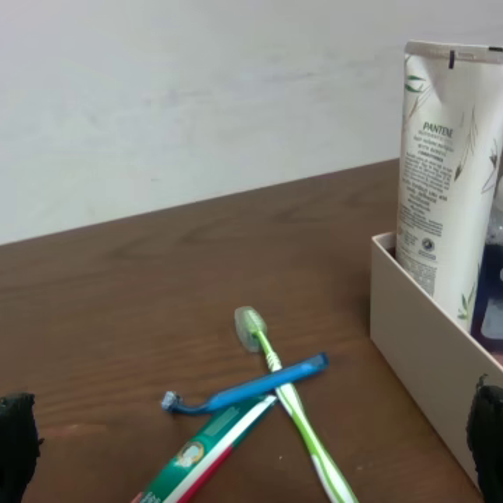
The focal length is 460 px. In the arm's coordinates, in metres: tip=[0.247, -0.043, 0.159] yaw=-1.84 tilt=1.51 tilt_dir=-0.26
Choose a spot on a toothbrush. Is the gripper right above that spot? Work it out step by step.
Toothbrush: at (263, 384)
Spot straight below the gripper: below the image
Gap right in the image ≈ -0.004 m
Gap up in the image ≈ 0.161 m
Image right, in the arm's axes = (cos(yaw), sin(yaw)) = (cos(-1.84), sin(-1.84)) = (-0.266, -0.964)
Image up, in the arm's axes = (-sin(yaw), cos(yaw)) = (0.964, -0.266)
Move = gap right × image right + gap up × image up = -0.004 × (-0.266, -0.964) + 0.161 × (0.964, -0.266) = (0.156, -0.039) m
Goal = tip + move = (0.247, -0.043) + (0.156, -0.039) = (0.403, -0.082) m
Length of the move = √(0.156² + (-0.039)²) = 0.161 m
Lined up (within 0.02 m)? 0.161 ≥ 0.02, so no
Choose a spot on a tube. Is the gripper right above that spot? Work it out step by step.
Tube: at (458, 76)
Spot straight below the gripper: below the image
Gap right in the image ≈ 0.110 m
Gap up in the image ≈ 0.172 m
Image right, in the arm's axes = (cos(yaw), sin(yaw)) = (cos(-1.84), sin(-1.84)) = (-0.266, -0.964)
Image up, in the arm's axes = (-sin(yaw), cos(yaw)) = (0.964, -0.266)
Move = gap right × image right + gap up × image up = 0.110 × (-0.266, -0.964) + 0.172 × (0.964, -0.266) = (0.137, -0.152) m
Goal = tip + move = (0.247, -0.043) + (0.137, -0.152) = (0.384, -0.195) m
Length of the move = √(0.137² + (-0.152)²) = 0.205 m
Lined up (within 0.02 m)? 0.205 ≥ 0.02, so no
